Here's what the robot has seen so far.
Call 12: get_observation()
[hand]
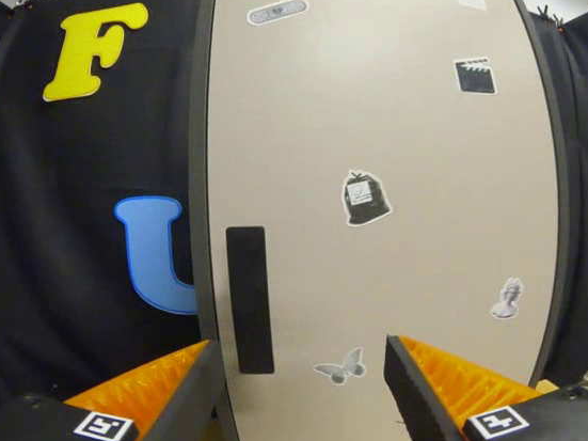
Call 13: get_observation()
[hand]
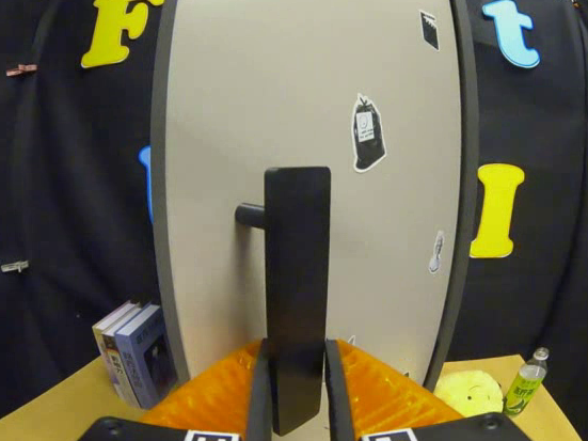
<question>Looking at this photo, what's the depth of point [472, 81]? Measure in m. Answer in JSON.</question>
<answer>{"answer_m": 0.356}</answer>
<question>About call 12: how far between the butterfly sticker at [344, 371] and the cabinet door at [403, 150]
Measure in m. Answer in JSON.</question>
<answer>{"answer_m": 0.256}</answer>
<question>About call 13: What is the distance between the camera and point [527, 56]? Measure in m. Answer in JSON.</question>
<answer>{"answer_m": 0.806}</answer>
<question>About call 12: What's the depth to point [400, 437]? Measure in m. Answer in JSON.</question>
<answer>{"answer_m": 0.334}</answer>
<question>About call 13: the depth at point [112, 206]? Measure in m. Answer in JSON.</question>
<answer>{"answer_m": 0.904}</answer>
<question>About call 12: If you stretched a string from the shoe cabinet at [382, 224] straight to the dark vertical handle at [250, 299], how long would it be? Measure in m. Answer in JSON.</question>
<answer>{"answer_m": 0.143}</answer>
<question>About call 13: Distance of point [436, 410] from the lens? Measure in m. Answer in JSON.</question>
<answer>{"answer_m": 0.087}</answer>
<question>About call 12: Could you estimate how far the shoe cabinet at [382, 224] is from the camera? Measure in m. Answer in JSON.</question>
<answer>{"answer_m": 0.312}</answer>
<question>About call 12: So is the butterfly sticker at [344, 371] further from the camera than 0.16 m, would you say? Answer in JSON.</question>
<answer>{"answer": true}</answer>
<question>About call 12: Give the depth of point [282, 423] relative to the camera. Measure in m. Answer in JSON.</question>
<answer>{"answer_m": 0.326}</answer>
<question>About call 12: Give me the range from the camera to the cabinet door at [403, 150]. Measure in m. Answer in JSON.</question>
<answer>{"answer_m": 0.307}</answer>
